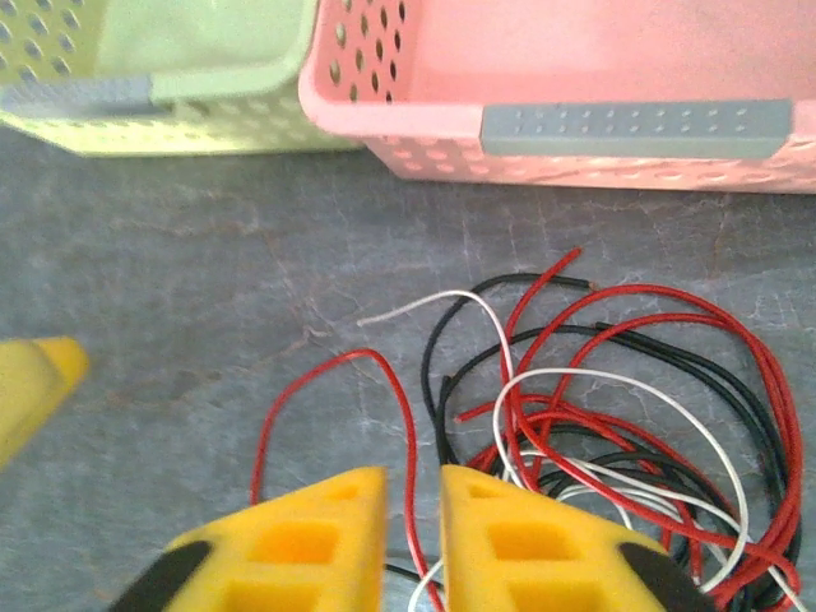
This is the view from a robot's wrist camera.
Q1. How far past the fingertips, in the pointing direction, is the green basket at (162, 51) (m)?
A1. 0.260 m

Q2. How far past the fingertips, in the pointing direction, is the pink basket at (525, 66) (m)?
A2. 0.186 m

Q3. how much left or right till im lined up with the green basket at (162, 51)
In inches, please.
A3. left: 5.9 in

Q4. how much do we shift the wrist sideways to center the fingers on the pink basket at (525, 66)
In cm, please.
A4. right: 5.2 cm

